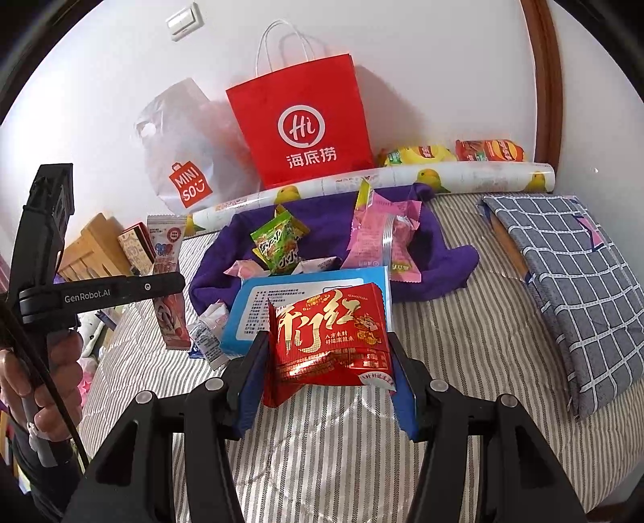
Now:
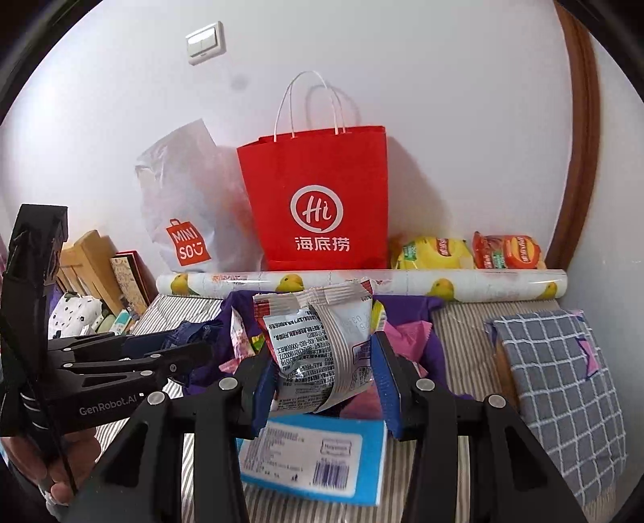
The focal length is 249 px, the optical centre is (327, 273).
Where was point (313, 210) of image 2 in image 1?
[298, 127]
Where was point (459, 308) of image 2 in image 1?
[450, 198]
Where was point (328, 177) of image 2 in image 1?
[307, 97]
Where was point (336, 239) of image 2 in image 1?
[323, 151]
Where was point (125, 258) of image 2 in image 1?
[132, 230]
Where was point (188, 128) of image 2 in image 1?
[179, 83]
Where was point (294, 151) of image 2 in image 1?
[275, 82]
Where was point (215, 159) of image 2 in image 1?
[208, 104]
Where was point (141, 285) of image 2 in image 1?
[149, 253]
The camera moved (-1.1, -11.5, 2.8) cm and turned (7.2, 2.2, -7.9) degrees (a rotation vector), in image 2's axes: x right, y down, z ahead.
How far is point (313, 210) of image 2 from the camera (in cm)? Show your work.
Same point in image 1: (298, 127)
Lens distortion: too large to triangulate
Depth: about 38.4 cm
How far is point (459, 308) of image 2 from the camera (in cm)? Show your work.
Same point in image 1: (450, 198)
Lens distortion: too large to triangulate
Depth: about 38.9 cm
